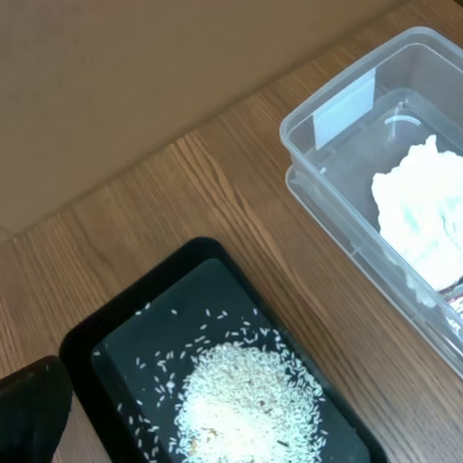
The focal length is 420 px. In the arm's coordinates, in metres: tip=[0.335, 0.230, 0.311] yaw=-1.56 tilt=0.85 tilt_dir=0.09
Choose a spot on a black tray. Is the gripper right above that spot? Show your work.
Black tray: pixel (148, 322)
Going straight down, the gripper lands at: (298, 398)
Offset right in the picture ≈ -0.152 m
Offset up in the picture ≈ 0.072 m
Picture right, in the arm's axes = (cos(yaw), sin(yaw)) = (cos(-1.56), sin(-1.56)) = (0.011, -1.000)
Picture up, in the arm's axes = (-sin(yaw), cos(yaw)) = (1.000, 0.011)
Move = offset right * picture right + offset up * picture up = -0.152 * (0.011, -1.000) + 0.072 * (1.000, 0.011) = (0.070, 0.153) m
New position = tip + move = (0.335, 0.230) + (0.070, 0.153) = (0.405, 0.383) m
Distance to move = sqrt(0.070^2 + 0.153^2) = 0.168 m
Lined up (within 0.02 m)? 0.168 >= 0.02, so no
